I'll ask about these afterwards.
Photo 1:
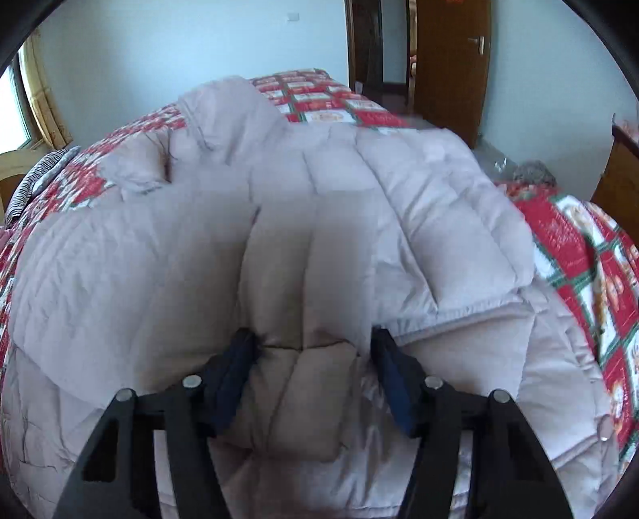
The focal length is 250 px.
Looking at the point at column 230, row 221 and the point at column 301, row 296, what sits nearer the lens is the point at column 301, row 296.
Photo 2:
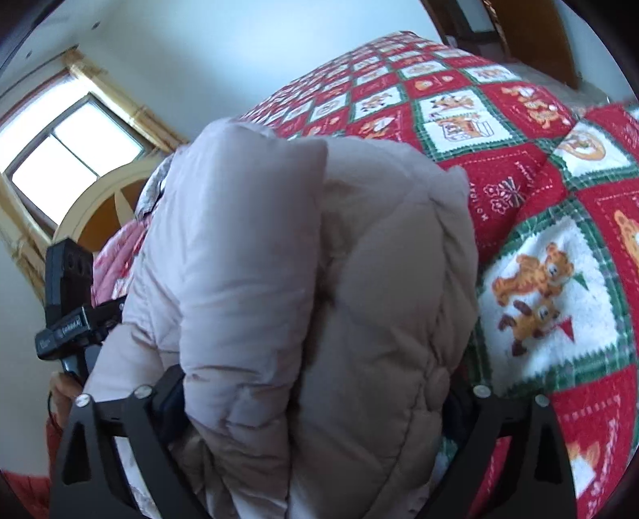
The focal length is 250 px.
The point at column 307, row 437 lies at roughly 63 mm from the camera.
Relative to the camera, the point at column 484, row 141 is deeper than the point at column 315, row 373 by 93 mm.
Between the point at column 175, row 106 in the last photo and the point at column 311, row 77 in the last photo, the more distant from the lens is the point at column 175, row 106 in the last photo.
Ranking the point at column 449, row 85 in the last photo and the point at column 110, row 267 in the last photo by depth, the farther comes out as the point at column 110, row 267 in the last photo.
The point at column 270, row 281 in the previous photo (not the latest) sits 120 mm from the camera.
